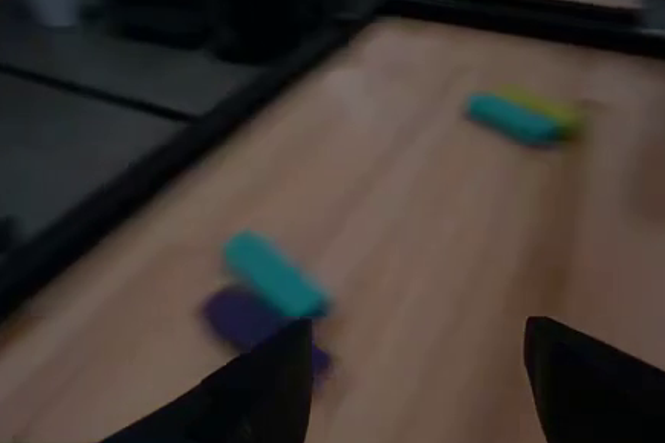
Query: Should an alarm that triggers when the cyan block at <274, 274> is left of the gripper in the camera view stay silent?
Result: no
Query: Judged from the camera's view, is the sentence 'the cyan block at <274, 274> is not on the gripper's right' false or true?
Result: true
